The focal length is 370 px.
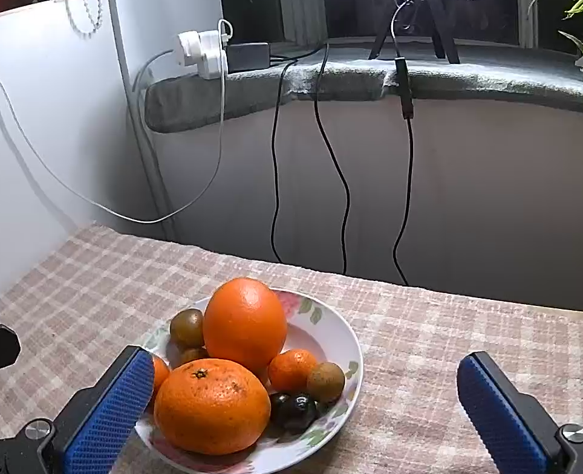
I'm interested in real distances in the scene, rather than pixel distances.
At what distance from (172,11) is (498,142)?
0.655m

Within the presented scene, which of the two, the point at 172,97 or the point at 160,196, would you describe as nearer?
the point at 172,97

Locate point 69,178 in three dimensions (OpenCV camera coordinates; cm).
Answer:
(-36.9, -10.0, 53.8)

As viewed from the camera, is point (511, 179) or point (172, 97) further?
point (172, 97)

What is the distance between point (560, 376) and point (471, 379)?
0.774 ft

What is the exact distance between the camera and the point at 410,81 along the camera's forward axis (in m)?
0.372

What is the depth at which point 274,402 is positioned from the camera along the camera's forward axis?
0.775ft

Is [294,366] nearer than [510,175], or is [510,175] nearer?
[294,366]

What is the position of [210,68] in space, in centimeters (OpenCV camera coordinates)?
(-11.5, -23.7, 48.0)

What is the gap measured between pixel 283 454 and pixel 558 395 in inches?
8.46

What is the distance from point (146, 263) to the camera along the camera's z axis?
1.494ft

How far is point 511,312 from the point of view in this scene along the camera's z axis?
305 millimetres

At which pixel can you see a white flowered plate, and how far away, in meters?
(343, 349), 0.270 meters

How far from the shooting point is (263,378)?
268mm

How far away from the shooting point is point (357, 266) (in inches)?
21.29

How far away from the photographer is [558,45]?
76.8 cm

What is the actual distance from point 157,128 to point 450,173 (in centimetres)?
47.2

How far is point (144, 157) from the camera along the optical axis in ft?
2.183
